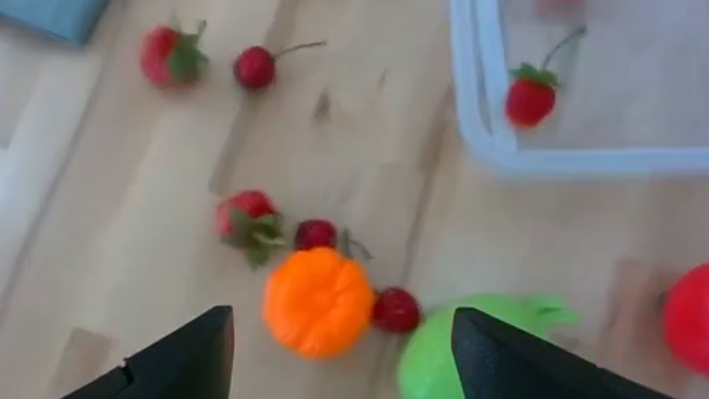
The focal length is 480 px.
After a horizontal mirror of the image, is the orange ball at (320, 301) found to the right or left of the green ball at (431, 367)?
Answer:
right
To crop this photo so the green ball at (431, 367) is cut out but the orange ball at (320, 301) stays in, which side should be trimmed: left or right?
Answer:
right
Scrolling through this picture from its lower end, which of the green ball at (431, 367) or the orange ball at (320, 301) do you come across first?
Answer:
the green ball
